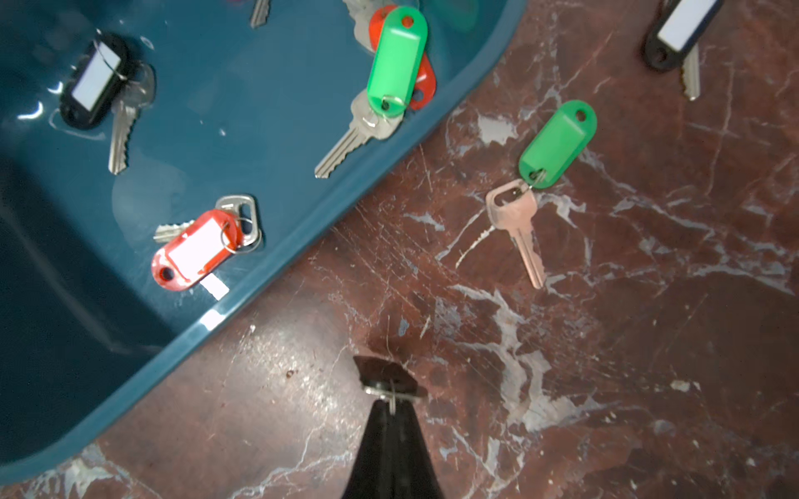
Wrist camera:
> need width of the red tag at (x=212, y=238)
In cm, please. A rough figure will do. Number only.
2
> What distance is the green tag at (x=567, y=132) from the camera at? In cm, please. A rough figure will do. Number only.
14
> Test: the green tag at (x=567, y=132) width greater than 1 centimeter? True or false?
True.
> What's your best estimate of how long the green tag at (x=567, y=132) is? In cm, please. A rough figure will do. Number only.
5
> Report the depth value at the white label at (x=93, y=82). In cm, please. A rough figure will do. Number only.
14
